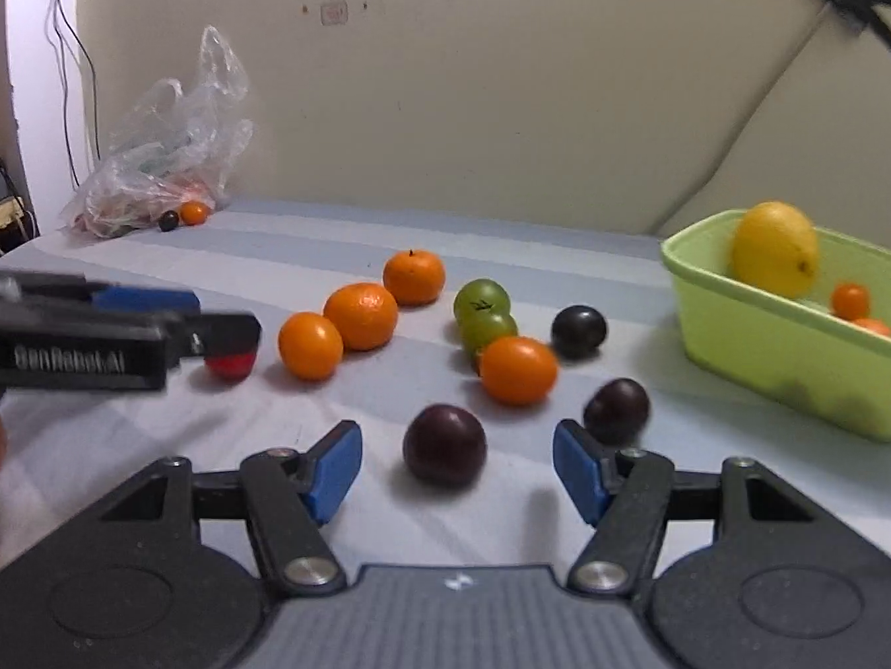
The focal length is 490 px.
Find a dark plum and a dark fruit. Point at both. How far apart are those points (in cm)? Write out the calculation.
Dark plum: at (445, 446), depth ≈ 16.1 cm
Dark fruit: at (578, 331), depth ≈ 23.0 cm
Offset across the image ≈ 7.2 cm
Depth offset = 23.0 − 16.1 = 6.9 cm
Total distance = √(offset across the image² + depth offset²) = √(7.2² + 6.9²) = 10.0 cm
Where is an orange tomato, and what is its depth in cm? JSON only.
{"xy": [519, 369], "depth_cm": 19.8}
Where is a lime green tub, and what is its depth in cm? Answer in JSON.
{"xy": [817, 346], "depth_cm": 15.9}
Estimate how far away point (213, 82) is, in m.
0.488
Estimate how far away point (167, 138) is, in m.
0.483
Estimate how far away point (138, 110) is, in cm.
47.9
